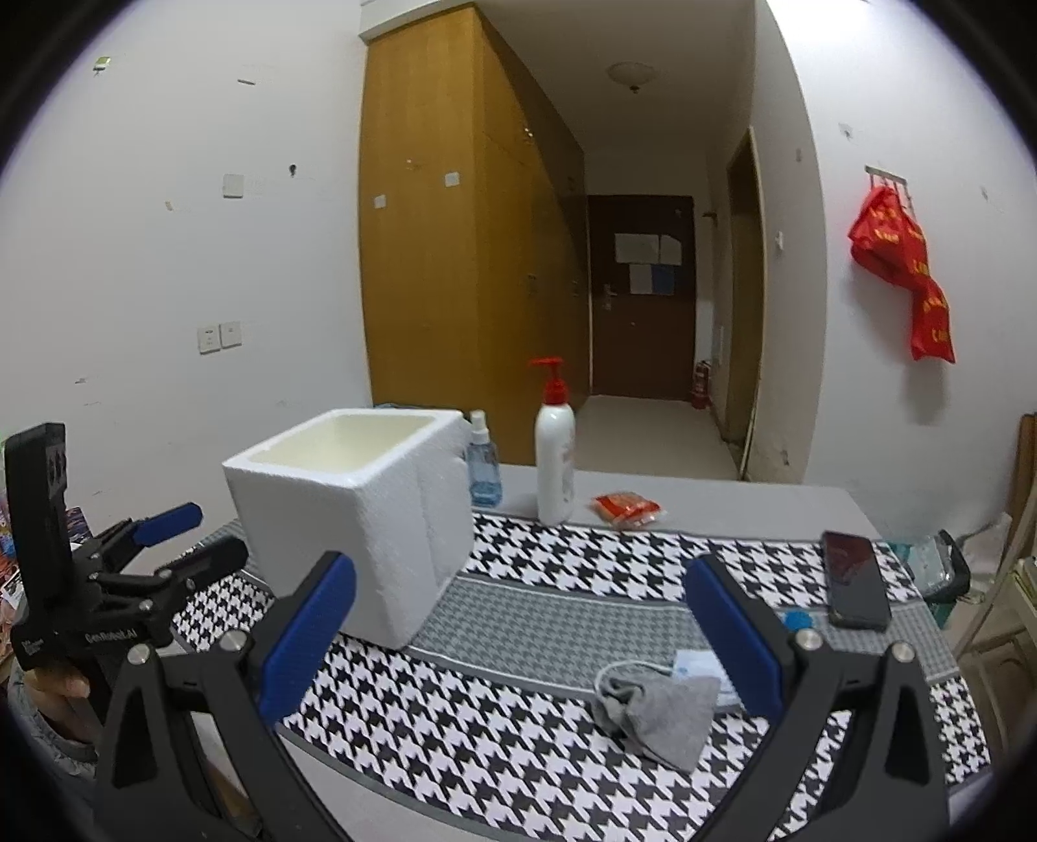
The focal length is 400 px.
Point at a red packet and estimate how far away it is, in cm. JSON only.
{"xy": [626, 509], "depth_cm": 46.8}
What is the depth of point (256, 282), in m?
1.09
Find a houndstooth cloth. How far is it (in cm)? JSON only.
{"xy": [519, 726], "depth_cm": 22.9}
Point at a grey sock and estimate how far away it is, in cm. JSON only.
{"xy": [662, 713], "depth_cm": 20.6}
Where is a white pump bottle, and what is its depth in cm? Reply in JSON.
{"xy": [556, 454], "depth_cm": 45.1}
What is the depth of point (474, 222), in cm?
136.8
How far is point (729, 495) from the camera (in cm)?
51.6
